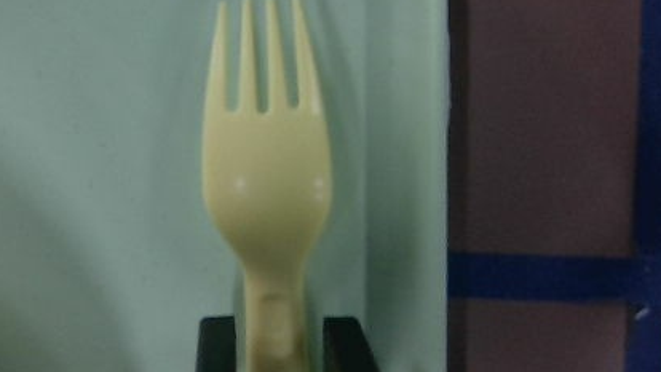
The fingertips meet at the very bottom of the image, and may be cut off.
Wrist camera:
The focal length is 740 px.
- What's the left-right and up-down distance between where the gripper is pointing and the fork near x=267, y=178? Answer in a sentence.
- Correction is 3 mm left and 42 mm up.
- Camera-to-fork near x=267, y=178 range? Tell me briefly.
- Depth: 151 mm.
